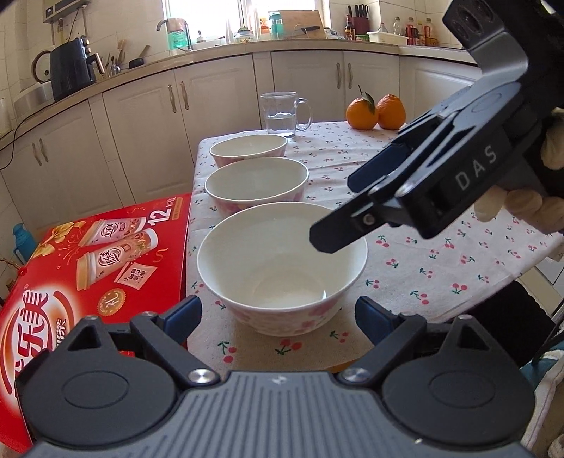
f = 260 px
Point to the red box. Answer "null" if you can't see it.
(92, 268)
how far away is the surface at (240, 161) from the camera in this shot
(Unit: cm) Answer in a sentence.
The camera is 30.4 cm from the surface at (240, 161).
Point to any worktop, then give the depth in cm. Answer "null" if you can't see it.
(423, 268), 21.1 cm
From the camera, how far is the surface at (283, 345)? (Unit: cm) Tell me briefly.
16.7 cm from the camera.
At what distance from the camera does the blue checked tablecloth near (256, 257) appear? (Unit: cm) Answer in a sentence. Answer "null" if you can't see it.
null
